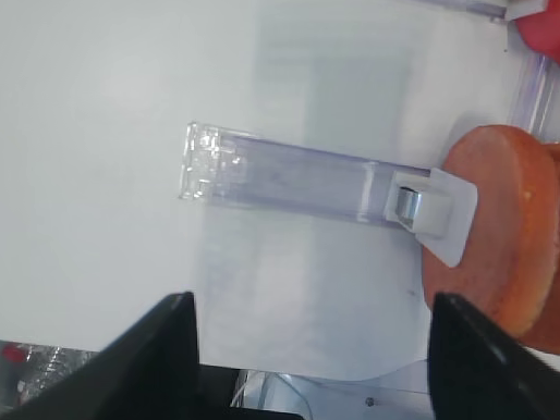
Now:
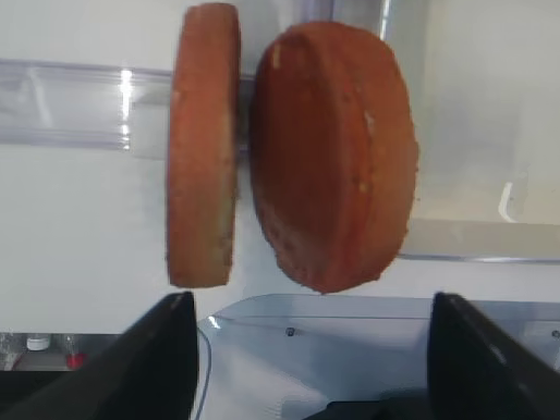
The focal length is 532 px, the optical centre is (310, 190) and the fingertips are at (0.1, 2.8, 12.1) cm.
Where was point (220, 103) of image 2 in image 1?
[554, 202]
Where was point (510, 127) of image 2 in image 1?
out of view
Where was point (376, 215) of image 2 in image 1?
out of view
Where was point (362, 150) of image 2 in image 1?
out of view
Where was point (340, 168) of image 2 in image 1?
out of view
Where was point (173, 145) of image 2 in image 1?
[522, 229]
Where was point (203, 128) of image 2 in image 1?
[545, 219]
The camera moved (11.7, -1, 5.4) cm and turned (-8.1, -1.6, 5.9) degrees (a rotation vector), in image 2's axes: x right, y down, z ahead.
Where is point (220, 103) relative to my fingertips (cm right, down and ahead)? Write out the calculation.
Same point in image 1: (554, 202)
Lens distortion: small
With the camera's turn undone = (554, 202) rotated by (8.1, 1.6, -5.9) degrees = (571, 100)
Shift in x = 571 − 220 = 351 px
Pixels from centre = 571 − 310 = 261 px
Depth = (focal length × move right − pixels from centre × move ahead) ÷ shift = (532 × 11.7 − 261 × 5.4) ÷ 351 = (6224.4 − 1409.4) ÷ 351 = 4815 ÷ 351 = 13.7 cm
Right of the camera = (x − centre x) × depth ÷ focal length = (220 − 310) × 13.7 ÷ 532 = -2.3 cm
Down from the camera = (y − centre y) × depth ÷ focal length = (103 − 190) × 13.7 ÷ 532 = -2.2 cm
From the fingertips = (right, down, depth) − fingertips = (-2.3, -2.2, 13.7) − (0.1, 2.8, 12.1) = (-2.4, -5.0, 1.6) cm
Would the fingertips close on that exact spot? no
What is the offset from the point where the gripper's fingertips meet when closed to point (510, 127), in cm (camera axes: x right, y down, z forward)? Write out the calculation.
Same point in image 1: out of view, so can't triangulate
Depth ≈ 25.1 cm
Right of the camera = (x − centre x) × depth ÷ focal length = (510 − 310) × 25.1 ÷ 532 = 9.4 cm
Down from the camera = (y − centre y) × depth ÷ focal length = (127 − 190) × 25.1 ÷ 532 = -3.0 cm
From the fingertips = (right, down, depth) − fingertips = (9.4, -3.0, 25.1) − (0.1, 2.8, 12.1) = (9.3, -5.8, 13.0) cm
Would the fingertips close on that exact spot? no
